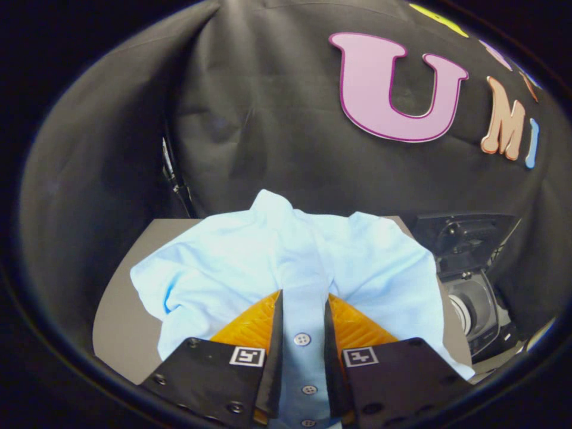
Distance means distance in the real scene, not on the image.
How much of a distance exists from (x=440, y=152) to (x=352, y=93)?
27.2cm

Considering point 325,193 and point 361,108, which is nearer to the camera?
point 361,108

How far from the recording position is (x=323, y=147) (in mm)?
405

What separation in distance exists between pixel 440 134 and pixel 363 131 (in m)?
0.20

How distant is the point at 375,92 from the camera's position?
0.955ft

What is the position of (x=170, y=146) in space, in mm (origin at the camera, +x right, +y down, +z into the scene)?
(-255, -170, 347)

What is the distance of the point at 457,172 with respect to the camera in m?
0.37

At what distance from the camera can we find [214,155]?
15.58 inches

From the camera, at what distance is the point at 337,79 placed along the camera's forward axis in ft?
0.95

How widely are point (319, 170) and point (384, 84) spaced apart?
0.28m

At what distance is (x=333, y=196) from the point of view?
0.49 m

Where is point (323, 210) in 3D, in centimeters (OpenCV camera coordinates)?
(10.1, -1.2, 52.4)

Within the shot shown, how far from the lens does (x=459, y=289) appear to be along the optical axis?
1.116 ft

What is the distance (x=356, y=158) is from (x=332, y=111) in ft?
0.44

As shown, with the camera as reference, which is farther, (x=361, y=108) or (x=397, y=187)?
(x=397, y=187)

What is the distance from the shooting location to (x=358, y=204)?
0.50m

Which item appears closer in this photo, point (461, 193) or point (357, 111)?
point (357, 111)

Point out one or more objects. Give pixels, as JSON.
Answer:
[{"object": "washing machine", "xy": [477, 304]}, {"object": "grey table", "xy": [120, 322]}]
